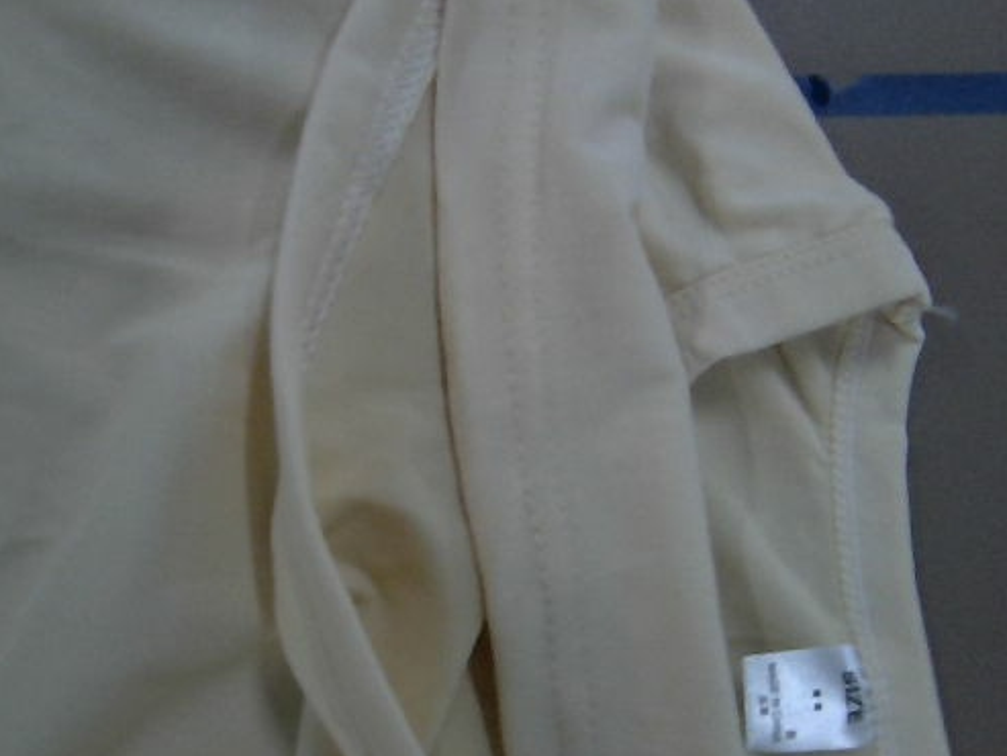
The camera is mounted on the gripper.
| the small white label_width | 2.5cm |
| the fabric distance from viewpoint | 19.1cm |
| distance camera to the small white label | 18.7cm |
